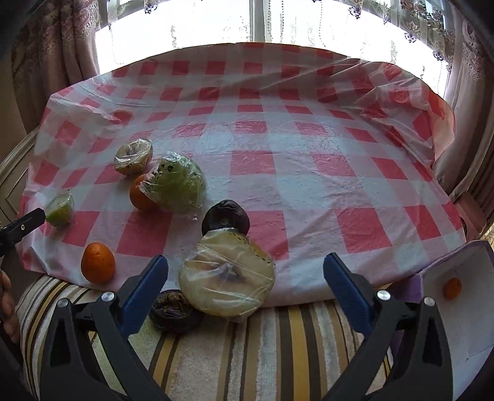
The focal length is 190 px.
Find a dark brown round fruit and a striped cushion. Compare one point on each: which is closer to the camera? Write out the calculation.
Dark brown round fruit: at (227, 213), depth ≈ 15.9 cm
Striped cushion: at (287, 353), depth ≈ 9.4 cm
Comparison: 9.4 < 15.9
Closer: striped cushion
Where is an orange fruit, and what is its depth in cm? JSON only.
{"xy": [98, 259], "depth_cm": 12.2}
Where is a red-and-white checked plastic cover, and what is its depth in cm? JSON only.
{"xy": [324, 144], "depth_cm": 28.5}
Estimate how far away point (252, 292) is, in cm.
11.1
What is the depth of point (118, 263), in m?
0.150
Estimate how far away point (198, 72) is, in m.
0.471
